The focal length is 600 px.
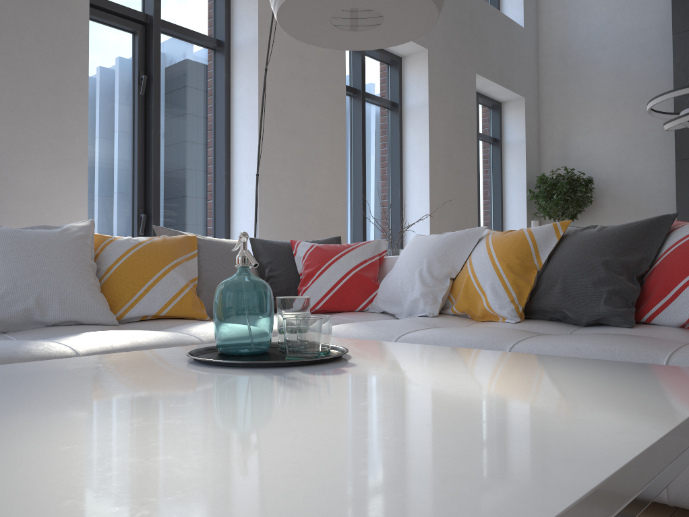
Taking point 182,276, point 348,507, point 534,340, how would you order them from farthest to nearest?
1. point 182,276
2. point 534,340
3. point 348,507

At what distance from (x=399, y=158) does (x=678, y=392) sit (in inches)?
226

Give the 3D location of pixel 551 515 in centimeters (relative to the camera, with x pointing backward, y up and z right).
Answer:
(-41, -17, 14)

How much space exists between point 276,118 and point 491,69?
12.2 feet

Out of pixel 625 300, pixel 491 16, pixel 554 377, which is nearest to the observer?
pixel 554 377

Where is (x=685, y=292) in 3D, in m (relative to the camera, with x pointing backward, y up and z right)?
(-1.95, -0.11, 1.12)

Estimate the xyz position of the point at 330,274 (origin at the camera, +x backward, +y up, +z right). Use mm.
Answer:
(-2977, -81, -69)

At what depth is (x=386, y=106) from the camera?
21.1ft

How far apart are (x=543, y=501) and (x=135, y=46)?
451 centimetres

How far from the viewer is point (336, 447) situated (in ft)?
1.88

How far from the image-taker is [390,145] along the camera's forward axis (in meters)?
6.51

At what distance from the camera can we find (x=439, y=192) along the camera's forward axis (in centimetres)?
637

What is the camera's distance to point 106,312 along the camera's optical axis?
2298 mm

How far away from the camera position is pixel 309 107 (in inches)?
194

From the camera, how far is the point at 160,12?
4305mm

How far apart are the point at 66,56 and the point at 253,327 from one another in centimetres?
294

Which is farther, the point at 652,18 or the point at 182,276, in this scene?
the point at 652,18

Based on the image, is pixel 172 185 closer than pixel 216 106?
Yes

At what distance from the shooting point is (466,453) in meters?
0.55

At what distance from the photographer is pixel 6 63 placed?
10.6 feet

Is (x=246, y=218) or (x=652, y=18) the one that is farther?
(x=652, y=18)

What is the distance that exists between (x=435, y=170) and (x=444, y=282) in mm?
3876

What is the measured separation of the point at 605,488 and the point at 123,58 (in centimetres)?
444
